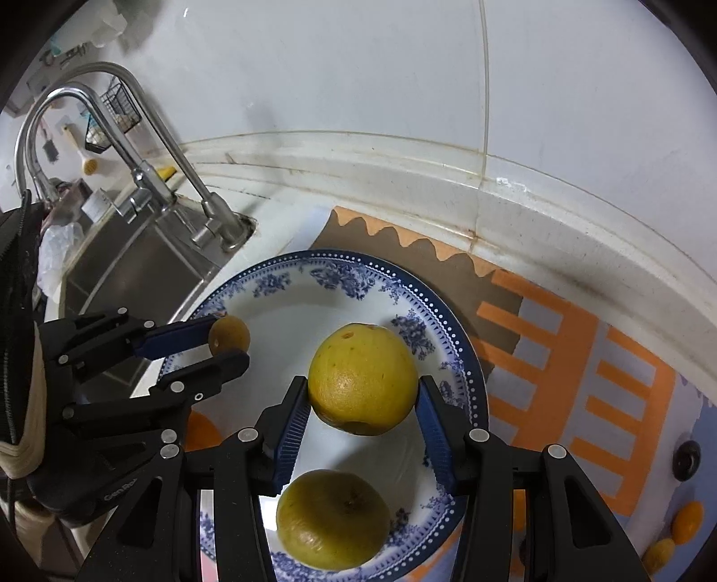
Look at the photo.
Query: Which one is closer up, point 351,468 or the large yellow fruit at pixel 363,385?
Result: The large yellow fruit at pixel 363,385
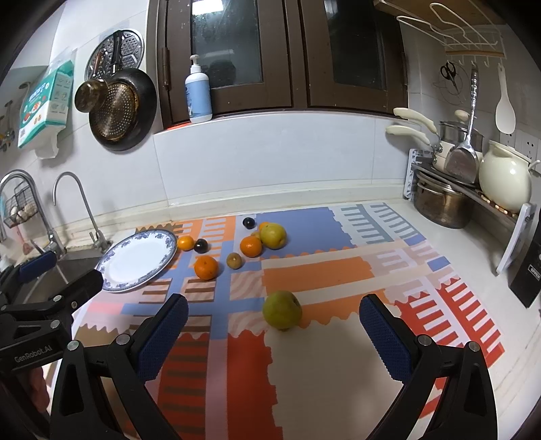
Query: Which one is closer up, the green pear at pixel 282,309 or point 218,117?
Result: The green pear at pixel 282,309
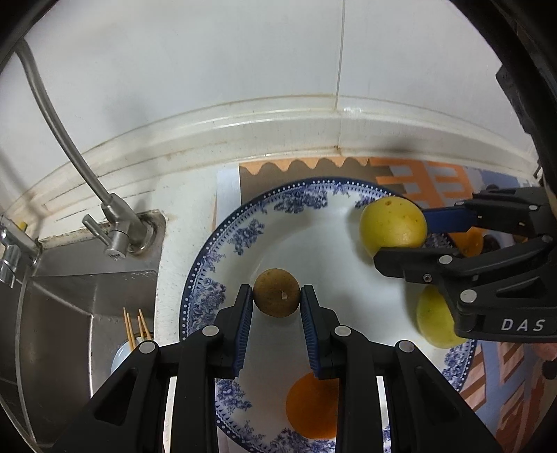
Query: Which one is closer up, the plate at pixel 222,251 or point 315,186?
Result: The plate at pixel 222,251
